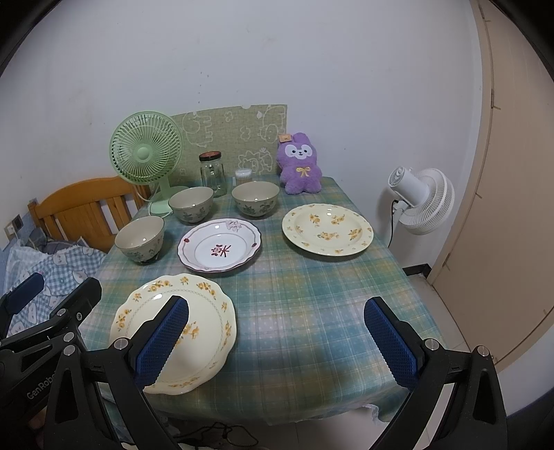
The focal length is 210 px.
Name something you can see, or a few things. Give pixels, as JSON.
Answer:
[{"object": "door", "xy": [519, 208]}]

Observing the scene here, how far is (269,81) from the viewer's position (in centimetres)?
57.1

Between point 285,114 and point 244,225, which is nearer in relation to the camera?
point 244,225

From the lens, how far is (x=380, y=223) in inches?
38.36

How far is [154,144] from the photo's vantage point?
44.3cm

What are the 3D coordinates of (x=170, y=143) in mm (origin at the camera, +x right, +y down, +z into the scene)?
(-275, -245, 470)

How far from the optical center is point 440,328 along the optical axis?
0.913 metres

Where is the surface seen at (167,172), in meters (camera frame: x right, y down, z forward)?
(-0.309, -0.184, 0.536)

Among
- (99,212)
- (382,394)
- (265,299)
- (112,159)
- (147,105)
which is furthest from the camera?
(99,212)

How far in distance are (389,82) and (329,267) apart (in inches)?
29.52

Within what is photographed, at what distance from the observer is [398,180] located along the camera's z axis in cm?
65.7

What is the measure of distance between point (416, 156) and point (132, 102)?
3.890ft

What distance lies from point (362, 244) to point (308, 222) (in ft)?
0.494

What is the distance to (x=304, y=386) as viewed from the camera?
22.7cm

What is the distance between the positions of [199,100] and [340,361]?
797 mm

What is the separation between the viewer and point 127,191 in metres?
0.696

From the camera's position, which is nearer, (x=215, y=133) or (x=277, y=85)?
(x=277, y=85)

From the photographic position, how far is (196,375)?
0.719 ft
